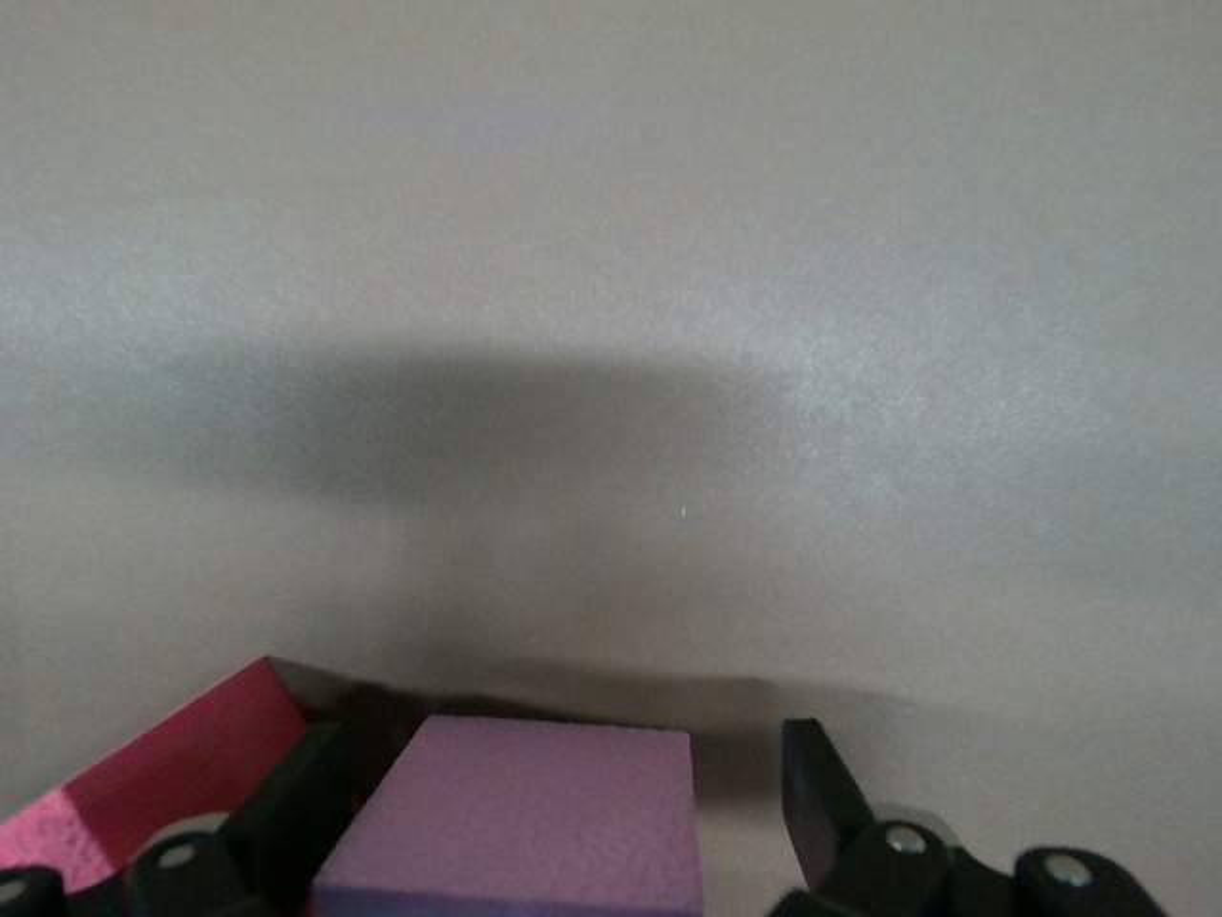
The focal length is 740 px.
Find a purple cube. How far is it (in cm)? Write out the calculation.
Location: (518, 831)
Edges: (356, 816), (695, 816)
Size in pixels = 695 - 356 = 339 px
Physical size ≈ 6.0 cm
Depth = focal length · physical size / size in pixels = 740 · 6.0 / 339 = 13.1 cm
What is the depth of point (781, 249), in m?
0.158
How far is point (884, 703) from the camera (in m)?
0.163
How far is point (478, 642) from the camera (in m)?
0.168
